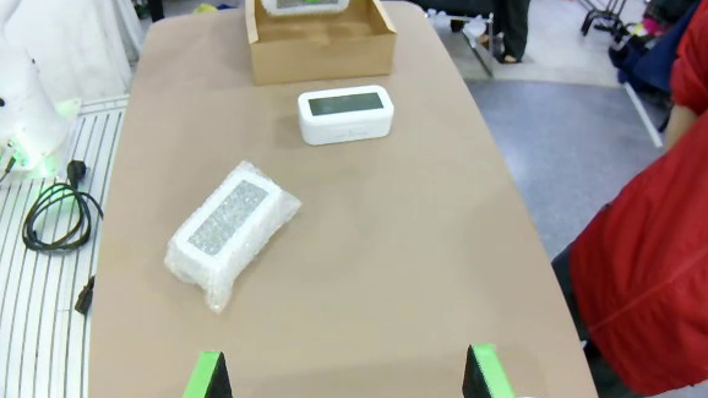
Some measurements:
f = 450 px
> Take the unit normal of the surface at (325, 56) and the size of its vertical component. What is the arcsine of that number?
~1°
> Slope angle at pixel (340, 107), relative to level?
~0°
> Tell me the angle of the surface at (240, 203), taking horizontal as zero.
~2°
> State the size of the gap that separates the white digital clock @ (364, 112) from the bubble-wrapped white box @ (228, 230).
~10.6 cm
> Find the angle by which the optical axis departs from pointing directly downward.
~38°
